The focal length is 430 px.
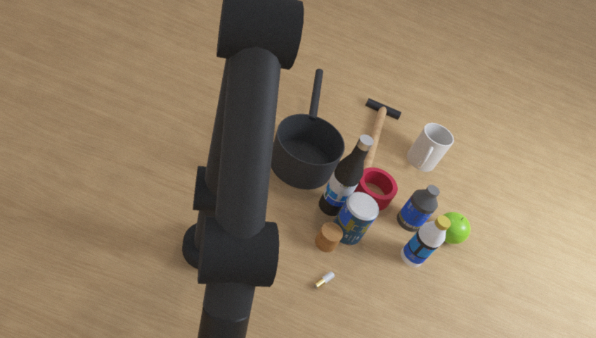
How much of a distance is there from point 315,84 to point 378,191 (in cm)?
33.1

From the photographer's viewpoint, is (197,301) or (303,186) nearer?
(197,301)

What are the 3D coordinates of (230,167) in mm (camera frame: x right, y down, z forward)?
(-73, -1, 458)

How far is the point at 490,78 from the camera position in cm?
166.7

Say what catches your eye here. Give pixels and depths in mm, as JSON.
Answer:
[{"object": "bottle", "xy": [345, 177], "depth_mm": 913}, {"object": "battery", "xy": [323, 280], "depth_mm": 880}, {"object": "can", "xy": [356, 217], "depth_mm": 892}]

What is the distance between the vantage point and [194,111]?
1.116 m

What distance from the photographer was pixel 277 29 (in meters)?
0.436

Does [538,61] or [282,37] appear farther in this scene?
[538,61]

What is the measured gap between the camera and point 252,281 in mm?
471

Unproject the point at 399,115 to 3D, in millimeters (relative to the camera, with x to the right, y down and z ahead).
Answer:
(311, -165, 1310)

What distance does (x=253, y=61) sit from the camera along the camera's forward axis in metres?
0.443

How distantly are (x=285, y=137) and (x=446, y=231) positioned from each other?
0.459 meters

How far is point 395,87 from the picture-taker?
144.5 cm

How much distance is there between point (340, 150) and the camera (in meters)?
1.059

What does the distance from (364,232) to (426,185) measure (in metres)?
0.324

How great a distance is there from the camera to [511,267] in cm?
105.9

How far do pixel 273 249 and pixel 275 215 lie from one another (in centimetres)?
50.4

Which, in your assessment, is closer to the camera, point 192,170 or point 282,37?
point 282,37
